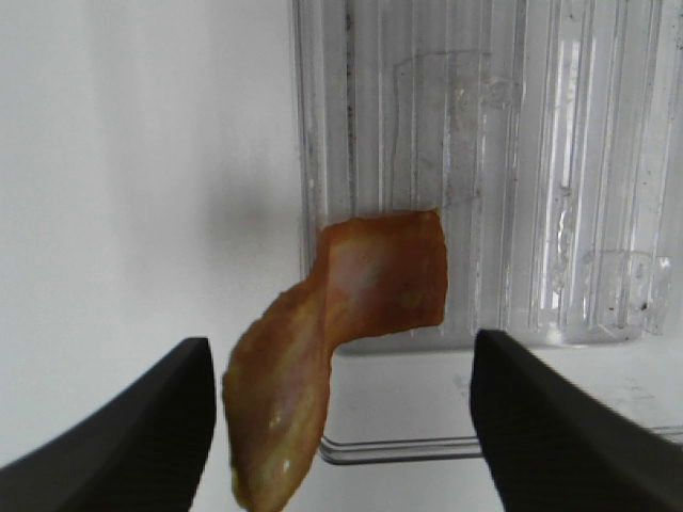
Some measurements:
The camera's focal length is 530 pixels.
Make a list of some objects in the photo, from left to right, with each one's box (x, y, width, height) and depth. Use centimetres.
- brown flexible strip: [223, 210, 224, 302]; 18.1 cm
- clear plastic tray: [292, 0, 391, 462]; 18.0 cm

